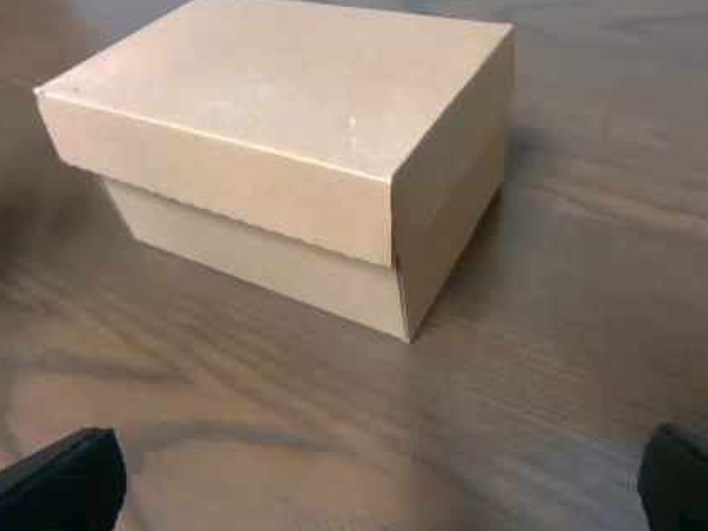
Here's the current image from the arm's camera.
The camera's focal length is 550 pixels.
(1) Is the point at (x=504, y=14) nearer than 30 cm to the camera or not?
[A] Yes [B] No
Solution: B
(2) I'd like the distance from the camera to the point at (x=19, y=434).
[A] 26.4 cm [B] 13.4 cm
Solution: A
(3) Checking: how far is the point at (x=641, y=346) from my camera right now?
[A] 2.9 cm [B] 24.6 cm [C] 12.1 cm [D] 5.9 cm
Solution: B
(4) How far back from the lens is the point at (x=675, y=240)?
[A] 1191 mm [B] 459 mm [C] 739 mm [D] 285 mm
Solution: D
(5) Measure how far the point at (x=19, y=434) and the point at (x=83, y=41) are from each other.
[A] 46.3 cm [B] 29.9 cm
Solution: A
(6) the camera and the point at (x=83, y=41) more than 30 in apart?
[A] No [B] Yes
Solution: A
